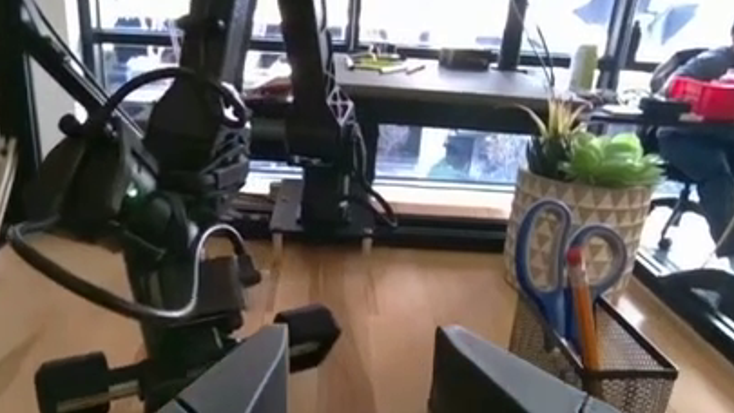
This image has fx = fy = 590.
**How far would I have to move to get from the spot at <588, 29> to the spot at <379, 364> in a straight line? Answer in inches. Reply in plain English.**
The 3D distance between the spot at <588, 29> and the spot at <379, 364> comes to 139.0 inches.

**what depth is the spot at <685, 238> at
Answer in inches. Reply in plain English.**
The camera sees the spot at <685, 238> at a depth of 124.7 inches.

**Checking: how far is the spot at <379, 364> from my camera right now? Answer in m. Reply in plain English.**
The distance from the camera to the spot at <379, 364> is 0.468 metres.

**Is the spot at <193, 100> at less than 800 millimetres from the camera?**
yes

